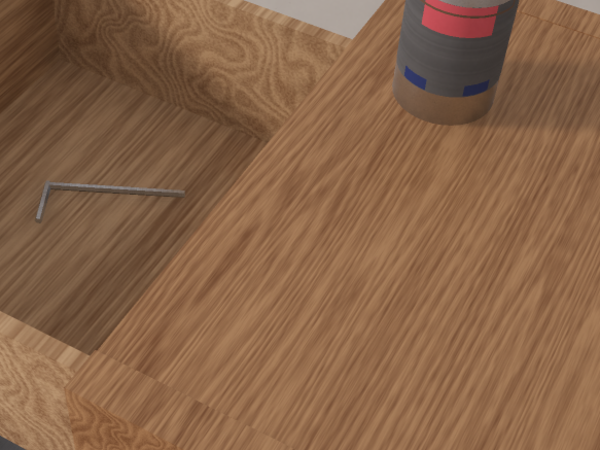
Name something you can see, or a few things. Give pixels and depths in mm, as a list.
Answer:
- hex key (100,189): 568 mm

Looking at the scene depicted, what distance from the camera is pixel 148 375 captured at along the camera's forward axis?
34.6 centimetres

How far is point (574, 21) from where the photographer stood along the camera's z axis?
0.49 metres

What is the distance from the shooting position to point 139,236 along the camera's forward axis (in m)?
0.55

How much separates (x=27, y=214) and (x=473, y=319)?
27.8 cm

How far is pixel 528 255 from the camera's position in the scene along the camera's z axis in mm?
392

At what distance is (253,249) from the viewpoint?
15.19 inches

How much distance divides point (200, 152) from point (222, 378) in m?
0.27

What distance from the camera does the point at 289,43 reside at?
54.7 centimetres

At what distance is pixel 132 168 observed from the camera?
0.58m

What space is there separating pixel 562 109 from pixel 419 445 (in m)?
0.18

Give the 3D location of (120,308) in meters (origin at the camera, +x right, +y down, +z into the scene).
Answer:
(-0.087, 0.041, 0.519)

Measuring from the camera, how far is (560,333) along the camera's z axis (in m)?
0.37

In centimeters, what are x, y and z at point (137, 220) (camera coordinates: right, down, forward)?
(-8.5, -0.2, 55.8)
